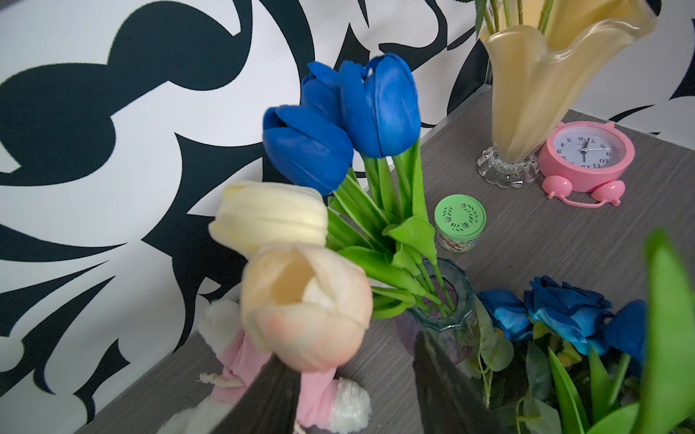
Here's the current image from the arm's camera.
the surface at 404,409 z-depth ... 28.5 cm
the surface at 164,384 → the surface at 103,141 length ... 34.8 cm
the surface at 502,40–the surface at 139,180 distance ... 41.4 cm
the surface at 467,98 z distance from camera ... 57.9 cm
